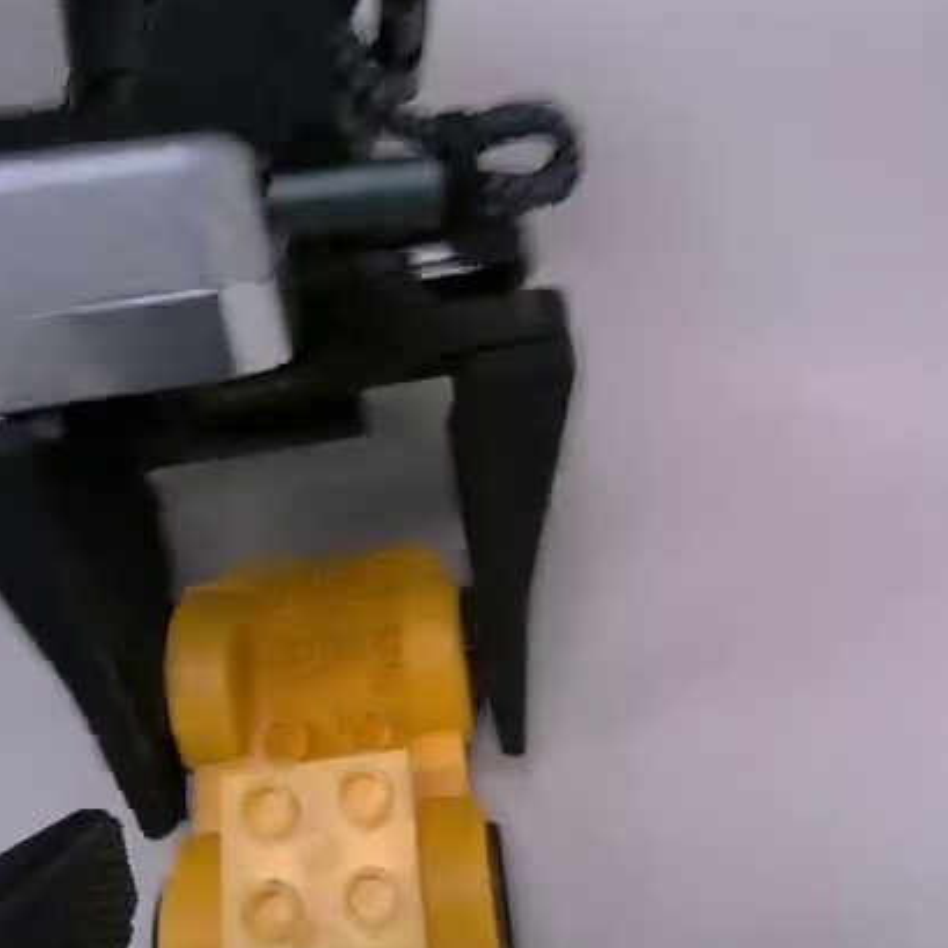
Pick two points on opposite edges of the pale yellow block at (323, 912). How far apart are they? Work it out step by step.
True size ≈ 3.2 cm
Edges: (224, 923), (423, 902)
Size in the image = √((423 - 224)² + (923 - 902)²) = 200 px
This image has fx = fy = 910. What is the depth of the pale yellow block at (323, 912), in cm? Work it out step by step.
Depth = focal length × true size / size in the image = 910 × 3.2 / 200 = 14.6 cm
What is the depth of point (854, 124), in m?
0.288
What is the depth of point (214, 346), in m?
0.095
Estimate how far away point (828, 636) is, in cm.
20.9
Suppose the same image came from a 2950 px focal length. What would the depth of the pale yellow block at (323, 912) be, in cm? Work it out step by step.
Depth = focal length × true size / size in the image = 2950 × 3.2 / 200 = 47.2 cm
